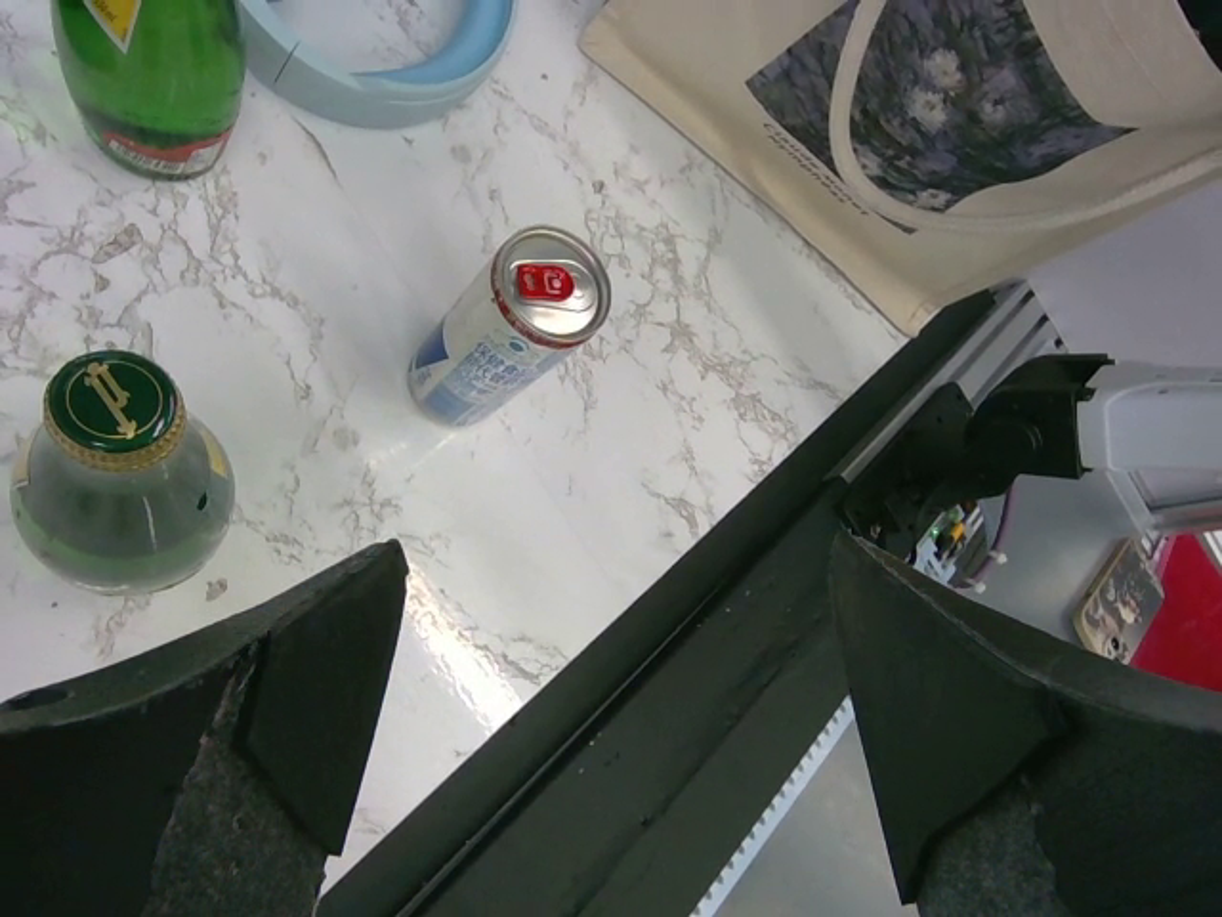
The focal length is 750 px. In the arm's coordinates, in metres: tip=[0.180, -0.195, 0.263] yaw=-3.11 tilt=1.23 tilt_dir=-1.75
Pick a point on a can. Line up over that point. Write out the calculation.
Can: pixel (512, 325)
Where the gripper would land: (358, 634)
Gap right in the image: about 0.024 m
Gap up in the image: about 0.112 m
Image right, in the arm's axes = (cos(yaw), sin(yaw)) = (cos(-3.11), sin(-3.11)) = (-1.000, -0.032)
Image up, in the arm's axes = (-sin(yaw), cos(yaw)) = (0.032, -1.000)
Move = gap right * image right + gap up * image up = 0.024 * (-1.000, -0.032) + 0.112 * (0.032, -1.000) = (-0.020, -0.113) m
Target = tip + move = (0.180, -0.195) + (-0.020, -0.113) = (0.160, -0.308) m
Distance to move = sqrt((-0.020)^2 + (-0.113)^2) = 0.115 m
Lined up before the move (within 0.02 m)? 0.115 >= 0.02, so no
